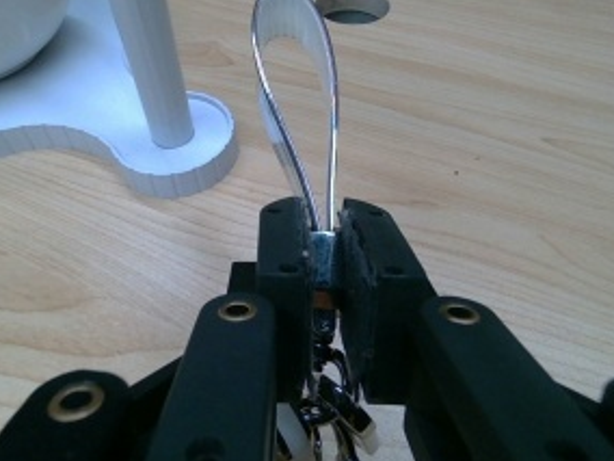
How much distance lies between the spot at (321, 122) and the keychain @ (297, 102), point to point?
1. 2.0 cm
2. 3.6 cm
1

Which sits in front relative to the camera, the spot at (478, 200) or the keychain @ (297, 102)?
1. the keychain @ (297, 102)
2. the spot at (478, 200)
2

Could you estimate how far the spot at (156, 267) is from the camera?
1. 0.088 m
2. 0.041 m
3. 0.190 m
3

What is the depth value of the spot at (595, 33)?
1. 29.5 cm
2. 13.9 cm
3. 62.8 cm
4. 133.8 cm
1

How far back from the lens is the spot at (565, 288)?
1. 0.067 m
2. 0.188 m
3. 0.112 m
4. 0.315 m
2

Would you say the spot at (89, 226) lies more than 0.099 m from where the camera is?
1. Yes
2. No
1

